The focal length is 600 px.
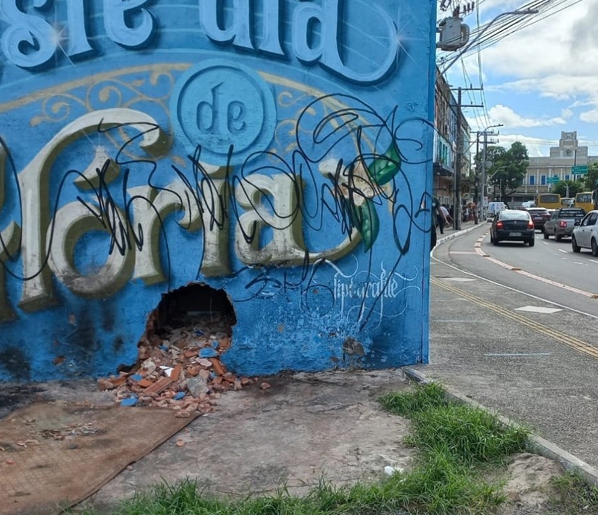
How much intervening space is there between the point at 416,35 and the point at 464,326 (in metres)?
4.42

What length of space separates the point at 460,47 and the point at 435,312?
28.6ft

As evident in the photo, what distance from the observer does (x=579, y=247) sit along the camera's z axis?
23156 mm

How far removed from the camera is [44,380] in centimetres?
566

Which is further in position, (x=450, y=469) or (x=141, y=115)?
(x=141, y=115)

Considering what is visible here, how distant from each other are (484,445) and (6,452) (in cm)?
337

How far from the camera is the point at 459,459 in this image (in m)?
4.12

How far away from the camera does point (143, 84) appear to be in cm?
567

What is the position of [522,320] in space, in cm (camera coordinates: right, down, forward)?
(337, 96, 937)

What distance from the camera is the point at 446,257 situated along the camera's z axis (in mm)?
21692

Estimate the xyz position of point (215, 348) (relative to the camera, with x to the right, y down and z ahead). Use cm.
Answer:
(-84, 92, 601)

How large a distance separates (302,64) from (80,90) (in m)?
2.15

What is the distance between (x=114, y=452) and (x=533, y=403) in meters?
3.58

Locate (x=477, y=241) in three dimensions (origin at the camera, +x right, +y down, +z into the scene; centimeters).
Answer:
(912, -80, 3148)

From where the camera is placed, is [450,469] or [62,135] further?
[62,135]

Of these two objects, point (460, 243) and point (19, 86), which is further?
point (460, 243)

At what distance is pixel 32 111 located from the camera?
218 inches

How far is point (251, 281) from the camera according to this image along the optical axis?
5.98 m

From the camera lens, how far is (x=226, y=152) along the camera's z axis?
5.83 metres

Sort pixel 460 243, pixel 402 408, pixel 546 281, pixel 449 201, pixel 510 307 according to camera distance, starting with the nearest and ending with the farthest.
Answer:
pixel 402 408 < pixel 510 307 < pixel 546 281 < pixel 460 243 < pixel 449 201

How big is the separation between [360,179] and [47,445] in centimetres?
374

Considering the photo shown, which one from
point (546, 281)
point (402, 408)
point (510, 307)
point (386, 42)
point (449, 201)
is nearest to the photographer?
point (402, 408)

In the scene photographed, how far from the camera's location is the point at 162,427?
185 inches
